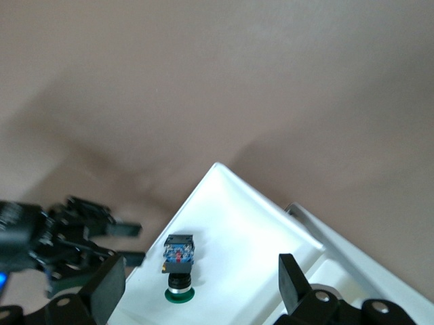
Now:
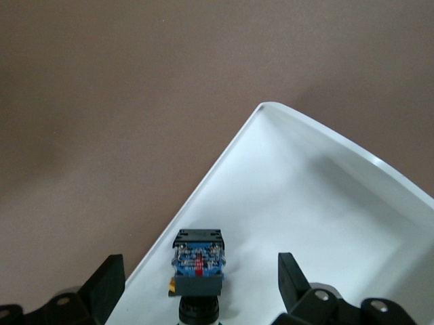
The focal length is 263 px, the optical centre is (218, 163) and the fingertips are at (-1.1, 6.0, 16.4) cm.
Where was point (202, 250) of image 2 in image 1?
[180, 248]
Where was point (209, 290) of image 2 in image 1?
[185, 270]
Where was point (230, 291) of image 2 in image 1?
[198, 270]
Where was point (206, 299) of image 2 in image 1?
[183, 274]
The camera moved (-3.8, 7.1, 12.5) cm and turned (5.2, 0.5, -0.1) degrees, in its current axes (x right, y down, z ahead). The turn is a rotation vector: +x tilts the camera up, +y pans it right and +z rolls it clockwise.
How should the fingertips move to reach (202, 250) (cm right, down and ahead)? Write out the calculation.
Same point in image 1: (180, 248)
Lens distortion: small
Without the rotation = (180, 248) rotated by (-5.2, -0.5, 0.1) degrees = (176, 275)
Disparity in x = 176 − 202 = -26 px
Pixels from centre = 176 − 218 = -42 px
Depth = (focal length × move right − pixels from centre × move ahead) ÷ disparity = (263 × (-3.8) − (-42) × 12.5) ÷ (-26) = (-999.4 − (-525)) ÷ (-26) = -474.4 ÷ (-26) = 18.2 cm
Right of the camera = (x − centre x) × depth ÷ focal length = (202 − 218) × 18.2 ÷ 263 = -1.1 cm
Down from the camera = (y − centre y) × depth ÷ focal length = (250 − 163) × 18.2 ÷ 263 = 6.0 cm
From the fingertips = (right, down, depth) − fingertips = (-1.1, 6.0, 18.2) − (-1.1, 6.0, 16.4) = (0.0, 0.0, 1.8) cm
Between the fingers? no
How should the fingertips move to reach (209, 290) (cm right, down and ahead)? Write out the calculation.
Same point in image 1: (185, 270)
Lens distortion: small
Without the rotation = (185, 270) rotated by (-5.2, -0.5, 0.1) degrees = (181, 299)
Disparity in x = 181 − 209 = -28 px
Pixels from centre = 181 − 218 = -37 px
Depth = (focal length × move right − pixels from centre × move ahead) ÷ disparity = (263 × (-3.8) − (-37) × 12.5) ÷ (-28) = (-999.4 − (-462.5)) ÷ (-28) = -536.9 ÷ (-28) = 19.2 cm
Right of the camera = (x − centre x) × depth ÷ focal length = (209 − 218) × 19.2 ÷ 263 = -0.7 cm
Down from the camera = (y − centre y) × depth ÷ focal length = (290 − 163) × 19.2 ÷ 263 = 9.3 cm
From the fingertips = (right, down, depth) − fingertips = (-0.7, 9.3, 19.2) − (-1.1, 6.0, 16.4) = (0.4, 3.3, 2.8) cm
Between the fingers? no
